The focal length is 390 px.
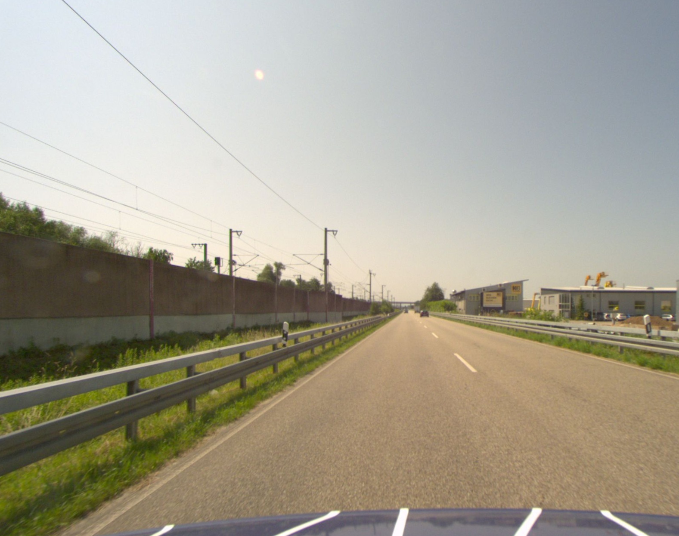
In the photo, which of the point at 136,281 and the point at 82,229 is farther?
the point at 82,229

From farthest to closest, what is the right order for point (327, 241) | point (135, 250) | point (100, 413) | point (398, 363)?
point (135, 250) → point (327, 241) → point (398, 363) → point (100, 413)

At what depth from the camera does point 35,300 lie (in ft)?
40.3

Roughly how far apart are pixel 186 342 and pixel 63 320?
15.2 ft

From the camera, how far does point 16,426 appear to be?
376cm

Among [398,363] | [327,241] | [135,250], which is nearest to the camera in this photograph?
[398,363]

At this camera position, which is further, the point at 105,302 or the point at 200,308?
the point at 200,308

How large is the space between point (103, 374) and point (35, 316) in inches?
89.4

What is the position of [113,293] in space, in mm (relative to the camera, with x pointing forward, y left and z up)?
(15123, 7577, -1004)

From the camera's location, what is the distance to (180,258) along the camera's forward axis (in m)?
78.3

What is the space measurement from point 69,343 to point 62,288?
64.4 inches

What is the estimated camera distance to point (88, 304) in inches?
553

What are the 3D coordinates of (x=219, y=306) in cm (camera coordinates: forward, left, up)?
(2250, 616, -222)

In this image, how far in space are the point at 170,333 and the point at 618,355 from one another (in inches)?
698

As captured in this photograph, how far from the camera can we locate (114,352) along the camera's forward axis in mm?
14435

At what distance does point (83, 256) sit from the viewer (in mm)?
14013

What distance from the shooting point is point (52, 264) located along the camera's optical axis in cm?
1294

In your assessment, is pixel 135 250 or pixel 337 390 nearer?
pixel 337 390

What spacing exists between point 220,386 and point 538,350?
1168 cm

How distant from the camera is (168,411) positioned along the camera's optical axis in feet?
17.5

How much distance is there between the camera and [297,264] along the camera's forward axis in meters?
52.4

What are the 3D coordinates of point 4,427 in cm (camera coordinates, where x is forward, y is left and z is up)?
(365, 272, -136)

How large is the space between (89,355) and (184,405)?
935cm
